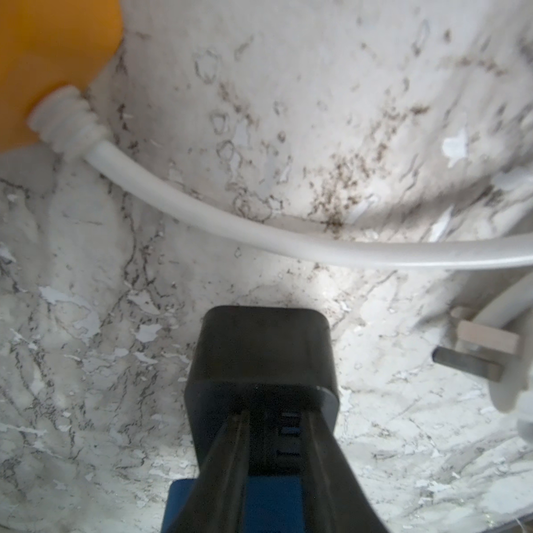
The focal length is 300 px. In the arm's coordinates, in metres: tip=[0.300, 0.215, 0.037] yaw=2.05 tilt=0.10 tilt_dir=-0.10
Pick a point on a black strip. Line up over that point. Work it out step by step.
Black strip: at (262, 349)
Where the gripper would land: (267, 433)
Error right in the picture: about -0.002 m
Error up in the picture: about 0.022 m
Picture right, in the arm's axes = (cos(yaw), sin(yaw)) = (cos(2.05), sin(2.05)) = (-0.461, 0.887)
Picture up, in the arm's axes = (-sin(yaw), cos(yaw)) = (-0.887, -0.461)
Move = error right * picture right + error up * picture up = -0.002 * (-0.461, 0.887) + 0.022 * (-0.887, -0.461) = (-0.019, -0.012) m
Target = tip + move = (0.300, 0.215) + (-0.019, -0.012) = (0.281, 0.203) m
Length of the move = sqrt((-0.019)^2 + (-0.012)^2) = 0.022 m
Already lined up (within 0.02 m)? 0.022 >= 0.02, so no
